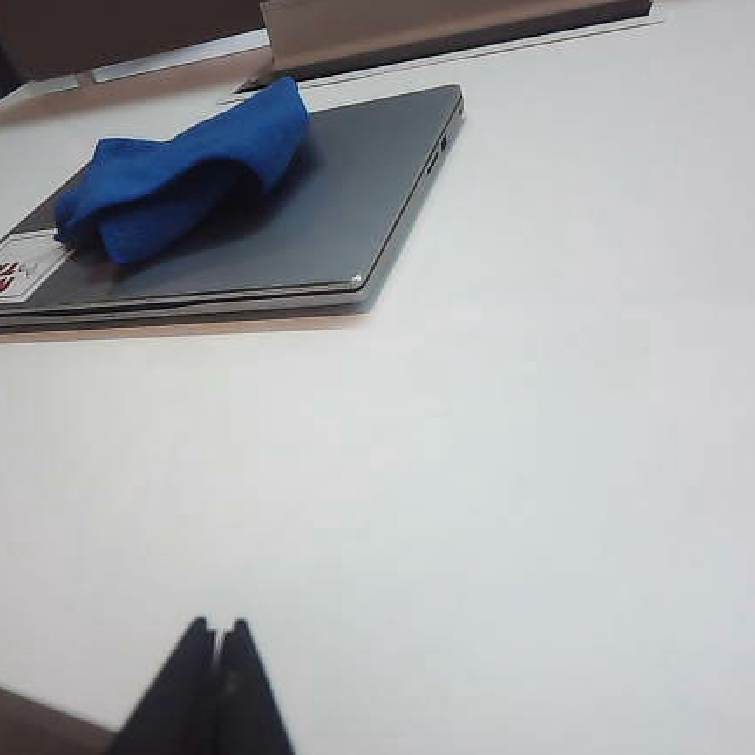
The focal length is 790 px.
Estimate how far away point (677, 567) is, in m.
0.228
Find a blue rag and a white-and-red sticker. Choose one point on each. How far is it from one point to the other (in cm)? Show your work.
Blue rag: at (143, 190), depth ≈ 45.9 cm
White-and-red sticker: at (16, 267), depth ≈ 53.5 cm
Difference across the image ≈ 10.7 cm
Depth difference = 53.5 - 45.9 = 7.6 cm
Distance = sqrt(difference across the image^2 + depth difference^2) = sqrt(10.7^2 + 7.6^2) = 13.1 cm
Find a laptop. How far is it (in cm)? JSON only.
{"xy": [314, 246], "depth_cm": 41.7}
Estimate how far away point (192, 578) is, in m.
0.287
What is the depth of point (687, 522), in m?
0.238
